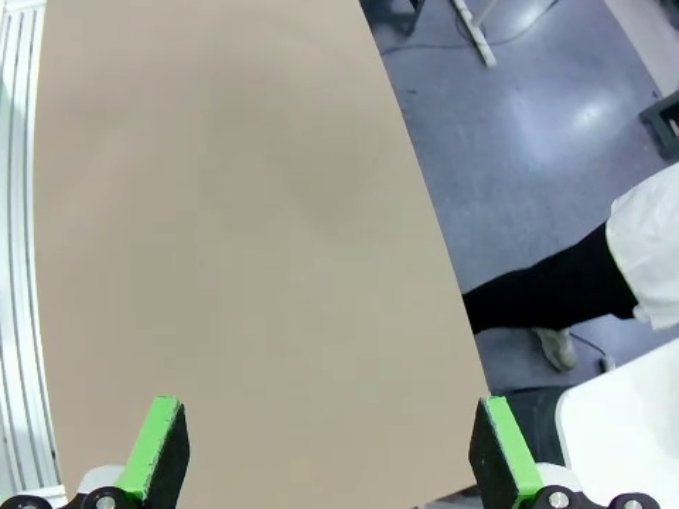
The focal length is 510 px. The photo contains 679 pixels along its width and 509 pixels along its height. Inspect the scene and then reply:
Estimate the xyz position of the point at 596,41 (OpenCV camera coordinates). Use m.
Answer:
(1.671, -1.389, 2.839)

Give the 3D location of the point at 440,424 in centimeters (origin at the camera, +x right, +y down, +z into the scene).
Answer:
(14.5, 23.9, 68.7)

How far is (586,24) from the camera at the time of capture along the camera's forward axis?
288.4 centimetres

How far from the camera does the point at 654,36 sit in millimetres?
3235

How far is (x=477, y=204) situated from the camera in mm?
2010

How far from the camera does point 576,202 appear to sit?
221.2cm

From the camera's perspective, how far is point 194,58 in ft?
2.555

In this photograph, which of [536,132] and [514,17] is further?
[514,17]

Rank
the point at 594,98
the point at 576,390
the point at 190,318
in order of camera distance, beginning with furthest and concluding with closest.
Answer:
the point at 594,98
the point at 576,390
the point at 190,318

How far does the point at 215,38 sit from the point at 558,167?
190.9 centimetres

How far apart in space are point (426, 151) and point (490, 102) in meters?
0.517

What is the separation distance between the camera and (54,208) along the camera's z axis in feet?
2.054

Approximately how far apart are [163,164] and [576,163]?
2.173 metres

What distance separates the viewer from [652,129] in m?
2.701

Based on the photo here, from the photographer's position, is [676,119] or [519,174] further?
[676,119]

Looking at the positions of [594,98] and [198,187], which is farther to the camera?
[594,98]

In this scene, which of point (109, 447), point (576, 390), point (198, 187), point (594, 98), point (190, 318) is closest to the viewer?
point (109, 447)

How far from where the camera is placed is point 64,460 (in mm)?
520

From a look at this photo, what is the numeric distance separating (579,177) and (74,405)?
234.8cm

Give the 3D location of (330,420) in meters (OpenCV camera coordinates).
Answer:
(-0.011, 0.216, 0.642)

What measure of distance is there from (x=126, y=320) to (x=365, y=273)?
337 mm

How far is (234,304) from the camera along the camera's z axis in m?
0.658

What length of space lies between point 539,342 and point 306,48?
1491 mm
